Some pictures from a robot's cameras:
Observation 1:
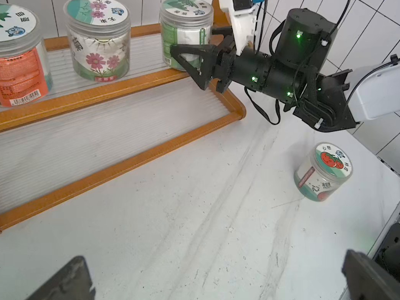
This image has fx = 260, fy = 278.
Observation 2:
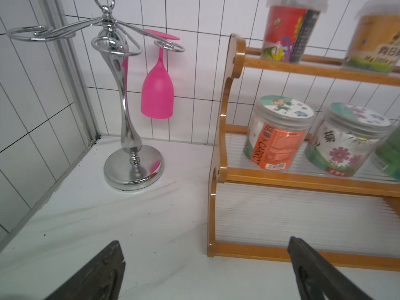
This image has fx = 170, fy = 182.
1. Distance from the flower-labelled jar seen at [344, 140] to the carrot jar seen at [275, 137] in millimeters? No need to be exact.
96 millimeters.
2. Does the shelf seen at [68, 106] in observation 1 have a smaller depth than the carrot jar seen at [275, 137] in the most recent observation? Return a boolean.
False
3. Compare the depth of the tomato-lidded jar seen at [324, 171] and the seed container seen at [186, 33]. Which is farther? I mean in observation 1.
The tomato-lidded jar.
